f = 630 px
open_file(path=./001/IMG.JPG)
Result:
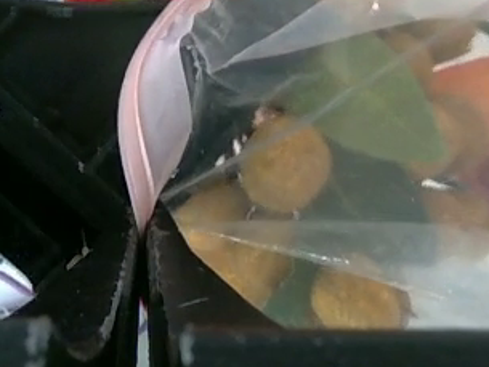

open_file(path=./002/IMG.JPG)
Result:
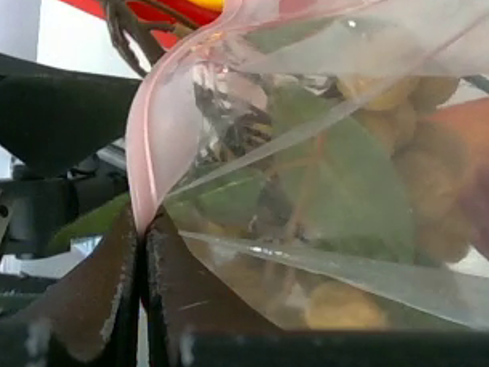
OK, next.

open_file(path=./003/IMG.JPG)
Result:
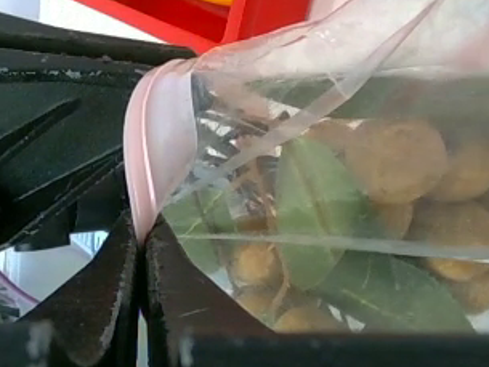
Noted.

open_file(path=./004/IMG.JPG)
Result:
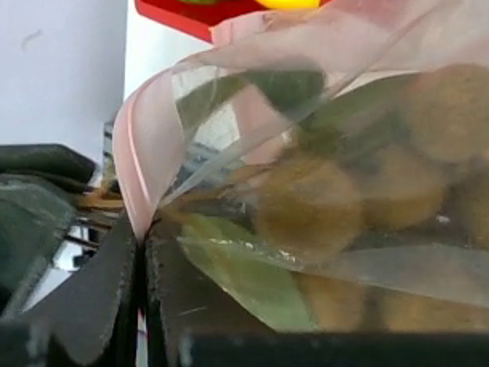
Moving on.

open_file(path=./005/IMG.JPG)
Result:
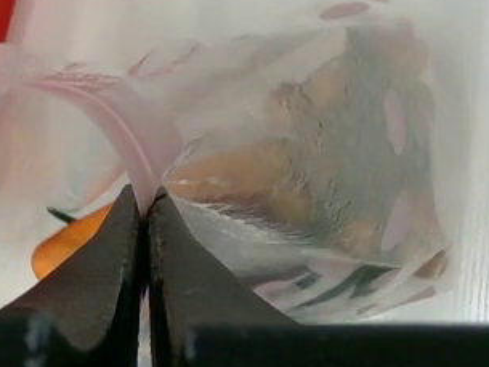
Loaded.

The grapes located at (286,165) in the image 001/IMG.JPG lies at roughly 18.9 cm from the camera.
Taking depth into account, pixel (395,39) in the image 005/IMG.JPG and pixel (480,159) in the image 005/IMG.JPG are 10.3 cm apart.
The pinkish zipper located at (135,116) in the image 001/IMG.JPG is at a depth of 15.0 cm.
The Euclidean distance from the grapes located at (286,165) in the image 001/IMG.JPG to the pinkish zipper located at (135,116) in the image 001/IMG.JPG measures 5.6 cm.
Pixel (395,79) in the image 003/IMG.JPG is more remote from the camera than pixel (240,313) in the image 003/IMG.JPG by 9.4 cm.
